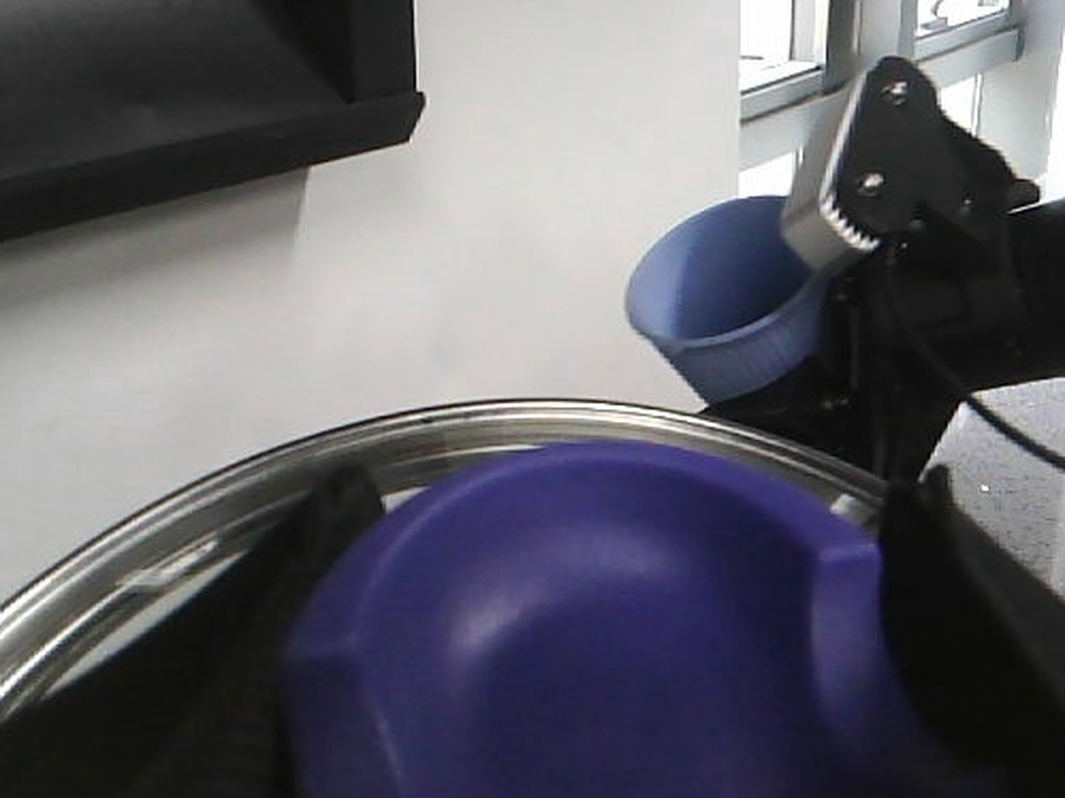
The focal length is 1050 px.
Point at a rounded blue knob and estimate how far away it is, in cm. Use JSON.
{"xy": [596, 615], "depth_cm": 10.4}
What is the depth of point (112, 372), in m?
0.419
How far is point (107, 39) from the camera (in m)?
0.359
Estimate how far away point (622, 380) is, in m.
0.721
